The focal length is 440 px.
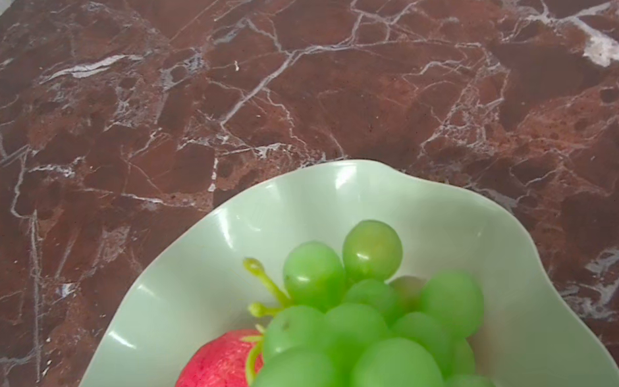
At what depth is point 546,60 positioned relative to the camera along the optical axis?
0.271 meters

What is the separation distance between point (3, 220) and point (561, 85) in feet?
1.446

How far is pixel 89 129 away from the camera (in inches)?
16.92

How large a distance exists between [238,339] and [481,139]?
0.175m

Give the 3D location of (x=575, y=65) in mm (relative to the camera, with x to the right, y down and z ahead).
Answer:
(170, -76, 260)

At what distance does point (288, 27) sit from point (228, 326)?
24.8 cm

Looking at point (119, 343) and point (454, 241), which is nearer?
point (454, 241)

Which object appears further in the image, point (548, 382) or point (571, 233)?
point (571, 233)

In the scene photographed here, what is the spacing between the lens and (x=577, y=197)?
0.729 feet

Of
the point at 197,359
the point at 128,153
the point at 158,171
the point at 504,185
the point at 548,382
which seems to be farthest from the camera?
the point at 128,153

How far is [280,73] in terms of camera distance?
1.205ft

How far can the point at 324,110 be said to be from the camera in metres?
0.329

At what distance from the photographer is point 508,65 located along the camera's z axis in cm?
28.1

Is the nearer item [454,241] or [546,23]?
[454,241]

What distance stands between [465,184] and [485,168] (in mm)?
15

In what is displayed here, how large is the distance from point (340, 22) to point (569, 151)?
209 mm

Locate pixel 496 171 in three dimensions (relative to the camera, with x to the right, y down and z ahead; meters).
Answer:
(0.111, -0.012, 0.250)

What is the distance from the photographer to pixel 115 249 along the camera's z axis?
13.68 inches

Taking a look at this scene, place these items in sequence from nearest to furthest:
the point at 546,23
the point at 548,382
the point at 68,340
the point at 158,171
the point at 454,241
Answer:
1. the point at 548,382
2. the point at 454,241
3. the point at 546,23
4. the point at 68,340
5. the point at 158,171

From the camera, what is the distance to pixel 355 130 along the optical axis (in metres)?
0.308

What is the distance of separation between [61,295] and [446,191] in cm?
28.8

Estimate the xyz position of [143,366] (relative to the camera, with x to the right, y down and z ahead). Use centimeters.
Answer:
(-7.7, 7.8, 22.9)

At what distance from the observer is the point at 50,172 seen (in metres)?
0.422
